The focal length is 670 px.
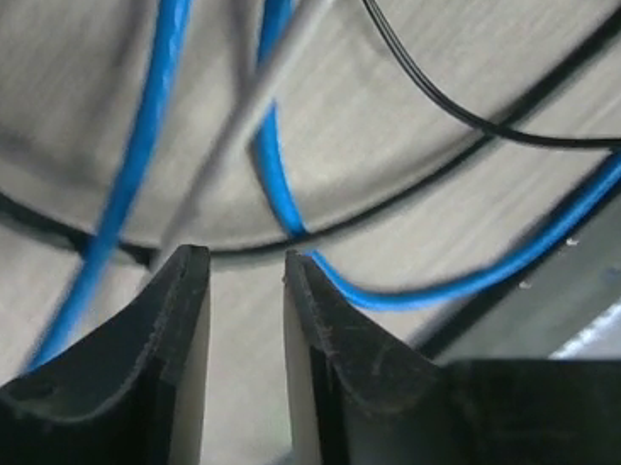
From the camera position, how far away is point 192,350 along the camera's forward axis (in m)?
0.10

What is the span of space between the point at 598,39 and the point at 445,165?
63 millimetres

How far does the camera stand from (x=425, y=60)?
186 mm

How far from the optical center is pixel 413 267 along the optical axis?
26.6 cm

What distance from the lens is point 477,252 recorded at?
0.928ft

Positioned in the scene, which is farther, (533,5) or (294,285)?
(533,5)

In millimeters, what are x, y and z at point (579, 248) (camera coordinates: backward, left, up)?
(-322, -125, -7)

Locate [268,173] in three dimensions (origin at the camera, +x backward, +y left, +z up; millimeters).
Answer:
(-181, 11, 16)

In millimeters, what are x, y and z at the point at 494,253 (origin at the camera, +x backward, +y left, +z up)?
(-291, -78, -8)

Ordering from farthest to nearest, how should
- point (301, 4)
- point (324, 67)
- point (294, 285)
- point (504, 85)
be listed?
point (504, 85) → point (324, 67) → point (301, 4) → point (294, 285)

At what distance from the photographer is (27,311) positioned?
0.591 ft

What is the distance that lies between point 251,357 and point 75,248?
0.12 m

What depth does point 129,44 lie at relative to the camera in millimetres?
138

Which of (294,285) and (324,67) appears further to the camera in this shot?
(324,67)

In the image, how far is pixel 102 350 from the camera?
8.7cm

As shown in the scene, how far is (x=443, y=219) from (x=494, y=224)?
32 mm

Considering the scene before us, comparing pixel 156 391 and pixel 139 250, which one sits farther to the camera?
pixel 139 250

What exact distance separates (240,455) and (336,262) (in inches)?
5.02

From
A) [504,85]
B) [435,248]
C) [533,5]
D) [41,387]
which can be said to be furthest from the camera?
[435,248]

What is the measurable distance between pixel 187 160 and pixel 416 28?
70 mm

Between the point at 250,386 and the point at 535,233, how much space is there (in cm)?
13.8

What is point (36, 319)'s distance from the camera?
18.5 centimetres

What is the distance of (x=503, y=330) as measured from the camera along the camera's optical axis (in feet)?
1.13
